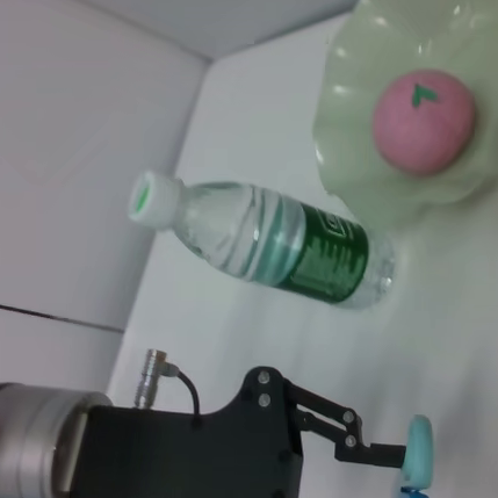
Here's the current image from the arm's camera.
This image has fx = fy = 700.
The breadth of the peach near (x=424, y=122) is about 6.0 centimetres.
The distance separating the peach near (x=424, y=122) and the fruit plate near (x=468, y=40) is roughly 9.6 centimetres.
